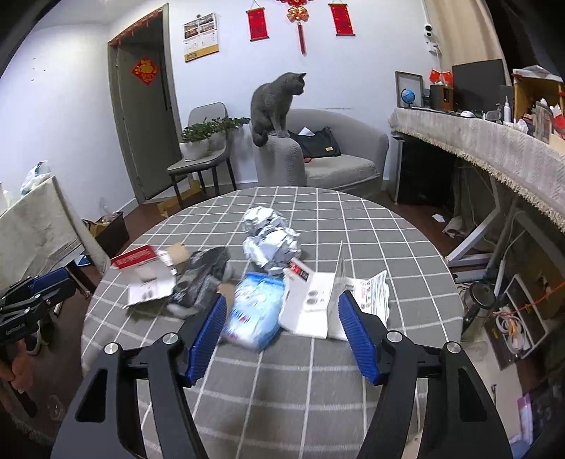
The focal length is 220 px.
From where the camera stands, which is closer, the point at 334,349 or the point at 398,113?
the point at 334,349

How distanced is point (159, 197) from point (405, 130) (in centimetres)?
248.4

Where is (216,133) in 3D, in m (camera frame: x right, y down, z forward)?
(-0.485, -0.771, 1.428)

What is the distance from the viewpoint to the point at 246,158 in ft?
5.582

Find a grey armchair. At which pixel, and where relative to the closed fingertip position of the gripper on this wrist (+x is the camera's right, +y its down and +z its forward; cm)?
[346,159], offset (37.7, -49.6, 104.4)

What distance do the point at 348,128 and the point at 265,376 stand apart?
1.398 m

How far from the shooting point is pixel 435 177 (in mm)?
1238

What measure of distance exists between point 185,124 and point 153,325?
1.890 meters

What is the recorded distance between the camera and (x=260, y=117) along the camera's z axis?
0.864m

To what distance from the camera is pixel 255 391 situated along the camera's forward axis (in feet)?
0.429

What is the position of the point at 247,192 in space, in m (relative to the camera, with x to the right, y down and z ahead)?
(-0.070, -0.092, 0.436)

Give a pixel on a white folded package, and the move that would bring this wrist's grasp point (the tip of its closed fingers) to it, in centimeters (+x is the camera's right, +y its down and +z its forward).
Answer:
(313,300), offset (2.8, 2.2, 6.7)

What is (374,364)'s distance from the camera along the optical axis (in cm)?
6.3

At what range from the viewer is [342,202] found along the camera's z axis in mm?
370

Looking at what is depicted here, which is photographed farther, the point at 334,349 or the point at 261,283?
the point at 261,283

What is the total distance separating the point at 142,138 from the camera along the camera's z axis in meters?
1.945

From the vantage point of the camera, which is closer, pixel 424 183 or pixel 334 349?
pixel 334 349

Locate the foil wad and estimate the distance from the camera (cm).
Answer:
[270,238], 22.7 cm

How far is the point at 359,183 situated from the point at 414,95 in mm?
889

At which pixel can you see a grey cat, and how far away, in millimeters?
(275, 106), 798 millimeters

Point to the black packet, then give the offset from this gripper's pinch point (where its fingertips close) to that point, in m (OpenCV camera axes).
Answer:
(203, 279), offset (-0.069, -0.001, 0.048)

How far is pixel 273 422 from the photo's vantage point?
0.108 meters

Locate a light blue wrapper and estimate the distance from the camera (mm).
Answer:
(256, 309), 174 mm
